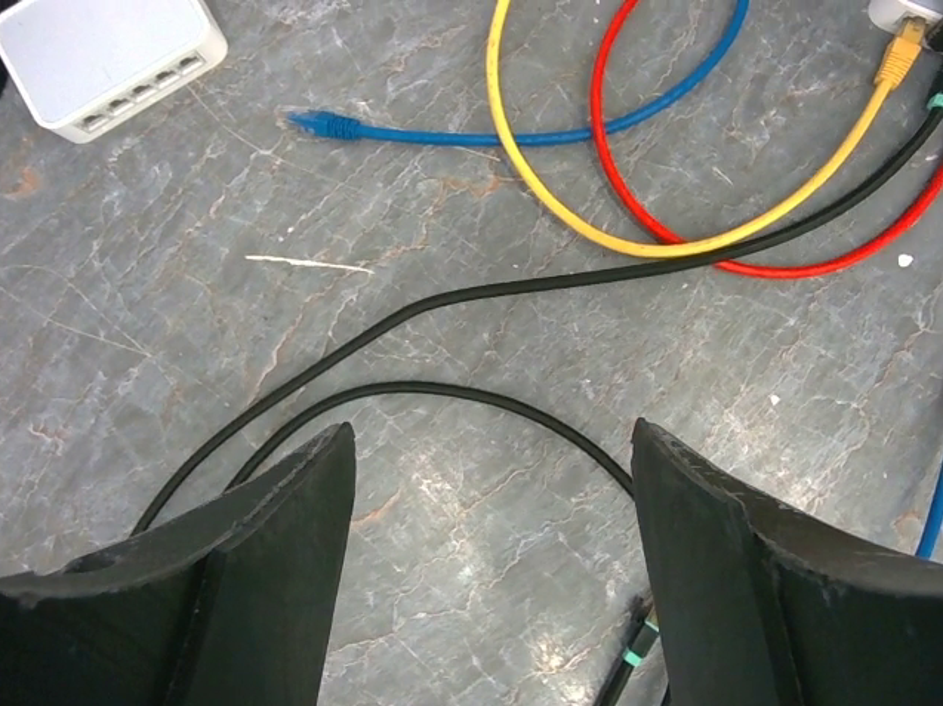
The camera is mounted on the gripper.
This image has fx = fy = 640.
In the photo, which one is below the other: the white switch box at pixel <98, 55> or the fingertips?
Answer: the fingertips
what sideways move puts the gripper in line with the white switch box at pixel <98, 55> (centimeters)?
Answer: 20.6 cm left
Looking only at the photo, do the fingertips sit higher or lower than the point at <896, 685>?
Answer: higher
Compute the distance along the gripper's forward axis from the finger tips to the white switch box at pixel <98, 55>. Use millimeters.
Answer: 249 mm
